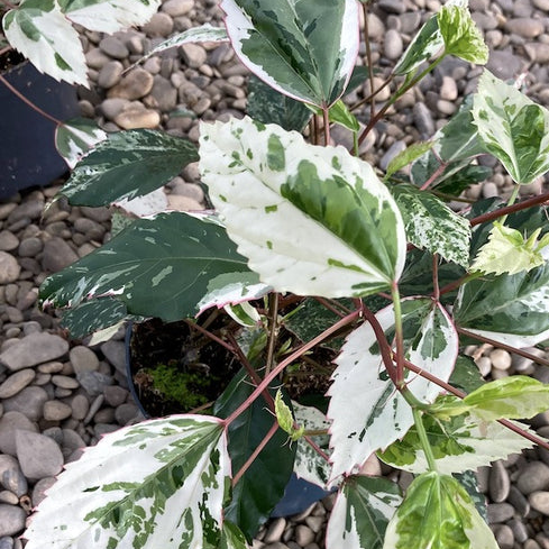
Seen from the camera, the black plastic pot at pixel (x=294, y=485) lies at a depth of 75.4 cm.
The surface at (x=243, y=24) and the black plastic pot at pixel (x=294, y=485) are 28.8 cm apart.
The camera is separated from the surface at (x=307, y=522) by 80.7 cm.
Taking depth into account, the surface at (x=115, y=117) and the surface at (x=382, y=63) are 22.0 cm apart.
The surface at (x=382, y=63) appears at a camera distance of 103.6 cm.
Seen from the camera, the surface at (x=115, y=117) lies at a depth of 95.3 cm.
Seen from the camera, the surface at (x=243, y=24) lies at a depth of 57.6 cm.
